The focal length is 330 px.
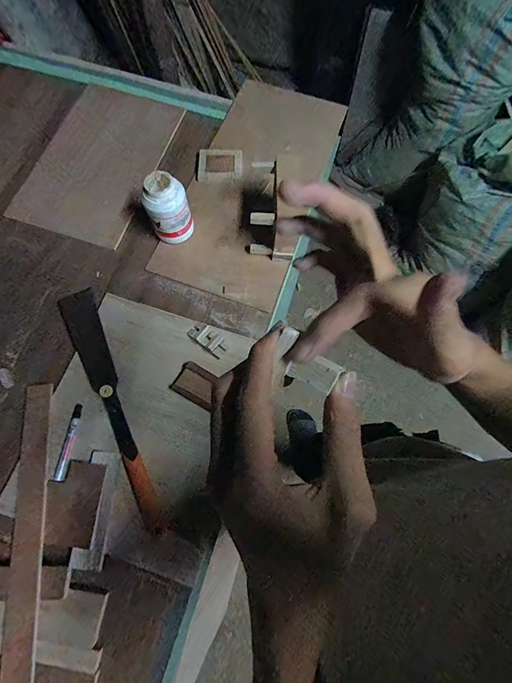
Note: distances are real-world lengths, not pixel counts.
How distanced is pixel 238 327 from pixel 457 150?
1191 mm

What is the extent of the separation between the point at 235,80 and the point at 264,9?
1.092 ft

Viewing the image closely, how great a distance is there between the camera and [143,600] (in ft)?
2.074

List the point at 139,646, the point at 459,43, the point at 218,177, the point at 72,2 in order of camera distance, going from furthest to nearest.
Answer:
the point at 72,2 → the point at 459,43 → the point at 218,177 → the point at 139,646

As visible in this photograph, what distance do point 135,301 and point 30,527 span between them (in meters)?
0.492

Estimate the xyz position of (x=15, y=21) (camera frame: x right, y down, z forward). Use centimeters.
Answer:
(-109.4, -145.4, 151.4)

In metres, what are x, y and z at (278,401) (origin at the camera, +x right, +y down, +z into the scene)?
(0.012, 0.031, 0.174)

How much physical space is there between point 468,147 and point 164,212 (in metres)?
1.234

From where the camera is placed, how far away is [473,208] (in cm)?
119.5

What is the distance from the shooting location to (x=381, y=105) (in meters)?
1.415

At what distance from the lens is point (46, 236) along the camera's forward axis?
840 mm

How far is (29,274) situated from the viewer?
0.823 meters

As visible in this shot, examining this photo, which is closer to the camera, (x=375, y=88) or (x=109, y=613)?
(x=109, y=613)

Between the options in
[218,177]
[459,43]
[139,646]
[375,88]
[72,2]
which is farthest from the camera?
[72,2]

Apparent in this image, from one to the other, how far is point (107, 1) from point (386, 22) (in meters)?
1.239

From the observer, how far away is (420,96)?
1311mm

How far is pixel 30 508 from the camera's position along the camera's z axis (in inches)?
24.80

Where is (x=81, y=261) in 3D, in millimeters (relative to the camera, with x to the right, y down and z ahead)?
(-427, -196, 814)

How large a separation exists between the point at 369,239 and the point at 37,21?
2243mm

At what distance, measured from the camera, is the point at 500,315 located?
4.229ft

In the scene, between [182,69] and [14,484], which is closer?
[14,484]

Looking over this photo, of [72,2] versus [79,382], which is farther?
[72,2]

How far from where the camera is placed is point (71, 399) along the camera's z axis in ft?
2.291
